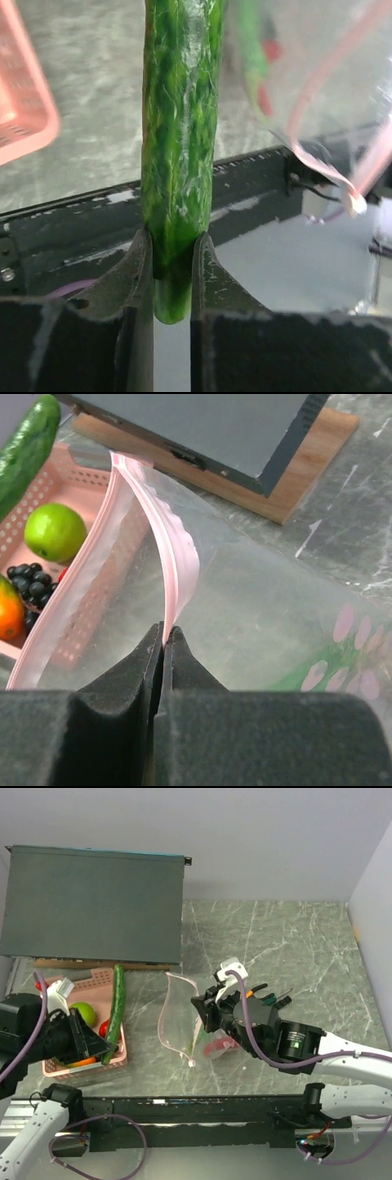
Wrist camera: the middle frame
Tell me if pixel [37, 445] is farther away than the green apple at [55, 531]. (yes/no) no
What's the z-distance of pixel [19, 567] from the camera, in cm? approx. 46.2 centimetres
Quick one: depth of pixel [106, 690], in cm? approx. 7.9 centimetres
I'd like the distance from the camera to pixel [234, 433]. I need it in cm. approx. 24.5 centimetres
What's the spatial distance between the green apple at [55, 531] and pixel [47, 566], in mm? approx. 78 millimetres
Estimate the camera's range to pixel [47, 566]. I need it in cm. approx. 50.0 centimetres
